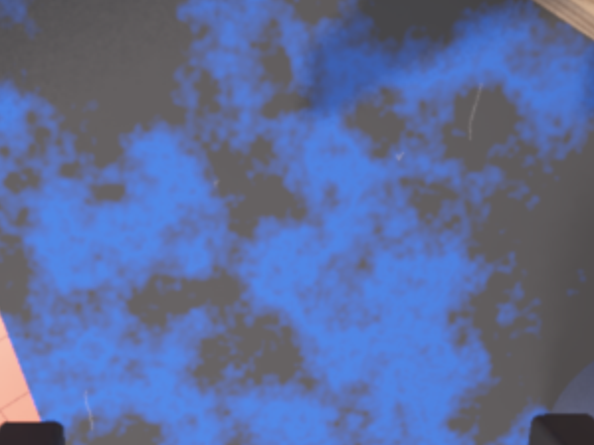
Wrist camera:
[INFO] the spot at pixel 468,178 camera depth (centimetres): 26
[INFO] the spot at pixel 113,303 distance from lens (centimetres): 25
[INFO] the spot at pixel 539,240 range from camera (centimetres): 28
